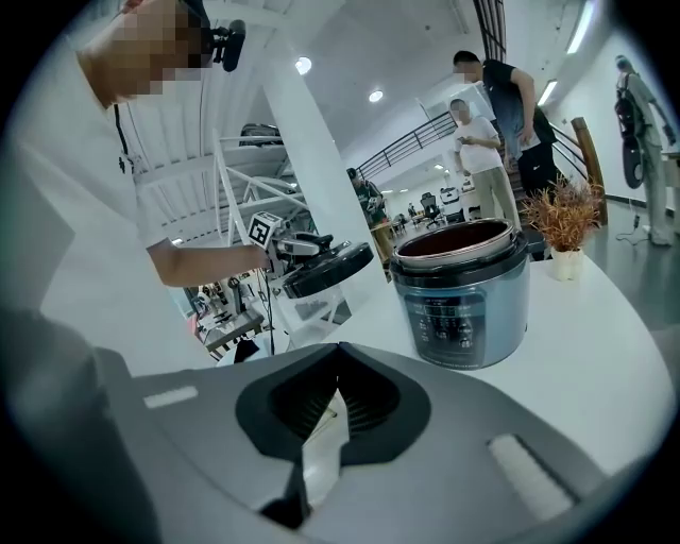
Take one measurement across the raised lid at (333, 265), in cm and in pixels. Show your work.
Real span ≈ 20.0 cm
Edge pixels: (286, 291), (370, 247)
Apparent span = sqrt((370 - 286)^2 + (291 - 247)^2) = 95 px
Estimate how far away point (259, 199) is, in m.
0.992
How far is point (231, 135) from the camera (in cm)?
149.9
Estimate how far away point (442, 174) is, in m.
4.953
